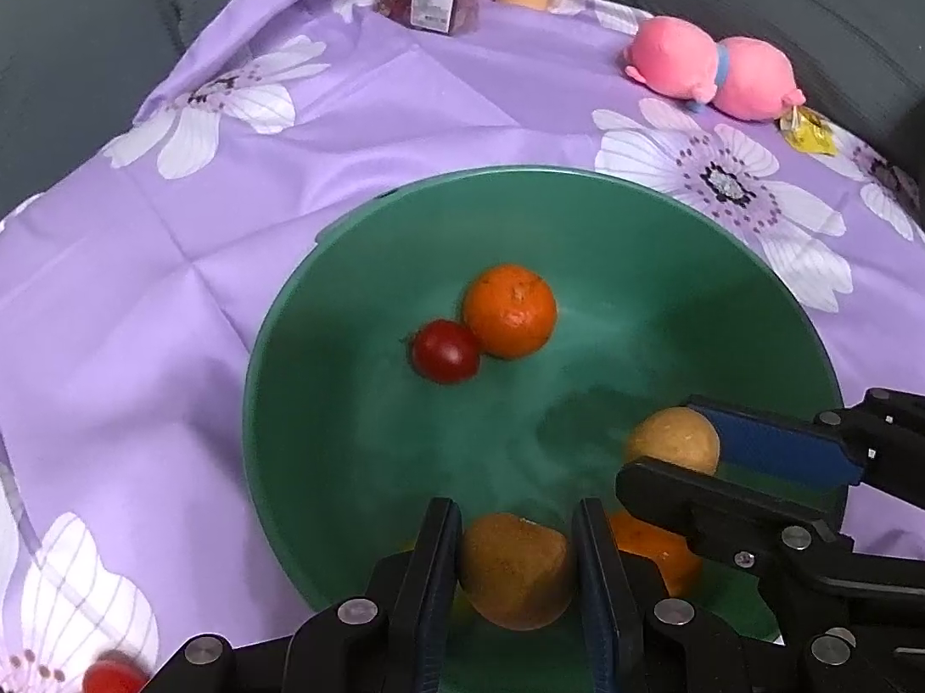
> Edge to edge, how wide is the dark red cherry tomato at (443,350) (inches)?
1.2 in.
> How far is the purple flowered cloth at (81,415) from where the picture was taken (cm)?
19.7 cm.
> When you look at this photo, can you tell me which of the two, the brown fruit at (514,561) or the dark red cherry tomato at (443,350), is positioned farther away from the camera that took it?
The dark red cherry tomato.
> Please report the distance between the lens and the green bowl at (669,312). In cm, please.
24.1 cm.
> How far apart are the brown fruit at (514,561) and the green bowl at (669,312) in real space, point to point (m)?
0.172 m.
